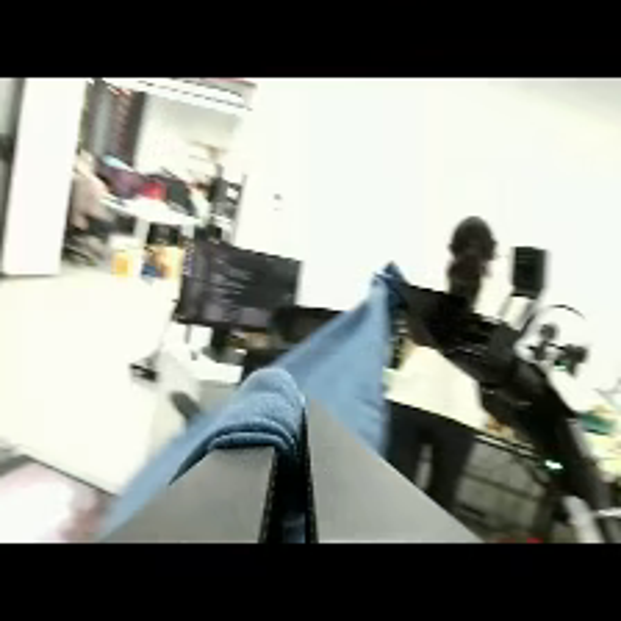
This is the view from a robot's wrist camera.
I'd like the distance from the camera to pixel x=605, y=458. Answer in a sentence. From the viewpoint of this photo, pixel x=605, y=458 is 2.70 meters away.
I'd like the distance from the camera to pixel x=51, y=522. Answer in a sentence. From the viewpoint of this photo, pixel x=51, y=522 is 1.24 meters away.
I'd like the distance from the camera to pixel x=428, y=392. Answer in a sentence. From the viewpoint of this photo, pixel x=428, y=392 is 2.47 meters away.
